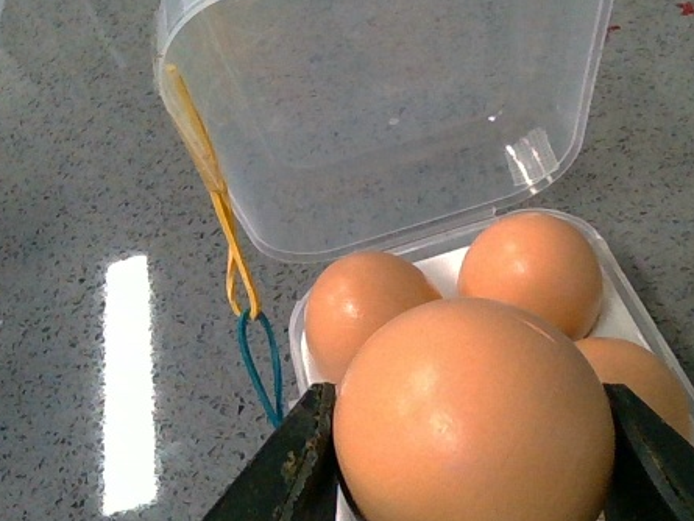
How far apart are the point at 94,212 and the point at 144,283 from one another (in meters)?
0.057

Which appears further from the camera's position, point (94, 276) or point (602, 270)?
point (94, 276)

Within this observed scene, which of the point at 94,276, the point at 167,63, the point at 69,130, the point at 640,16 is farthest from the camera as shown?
the point at 69,130

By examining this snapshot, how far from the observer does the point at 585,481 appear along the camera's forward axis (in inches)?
3.06

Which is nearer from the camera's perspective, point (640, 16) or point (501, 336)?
point (501, 336)

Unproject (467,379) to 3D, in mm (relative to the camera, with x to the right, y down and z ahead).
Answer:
(16, 16, 81)

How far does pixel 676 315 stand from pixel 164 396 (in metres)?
0.183

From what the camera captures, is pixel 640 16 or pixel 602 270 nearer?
pixel 602 270

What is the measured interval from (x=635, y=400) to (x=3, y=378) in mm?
240

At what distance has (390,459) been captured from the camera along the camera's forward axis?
0.266 feet

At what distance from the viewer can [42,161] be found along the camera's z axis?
0.331 metres

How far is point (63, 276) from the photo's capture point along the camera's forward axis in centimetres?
27.8

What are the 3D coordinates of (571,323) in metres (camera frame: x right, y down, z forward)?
(0.061, 0.017, 0.162)

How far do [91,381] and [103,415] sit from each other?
0.67 inches

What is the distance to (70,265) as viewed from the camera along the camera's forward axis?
281 mm

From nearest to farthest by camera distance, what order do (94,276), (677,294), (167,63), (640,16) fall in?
(167,63)
(677,294)
(94,276)
(640,16)

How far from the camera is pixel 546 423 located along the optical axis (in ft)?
0.256

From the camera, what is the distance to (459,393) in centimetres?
8.0

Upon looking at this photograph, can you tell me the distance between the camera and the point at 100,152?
326 millimetres

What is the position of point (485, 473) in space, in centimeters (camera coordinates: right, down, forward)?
(1.8, 2.7, 7.7)

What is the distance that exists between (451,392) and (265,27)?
0.088 m

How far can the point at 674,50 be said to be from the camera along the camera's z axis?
11.25 inches
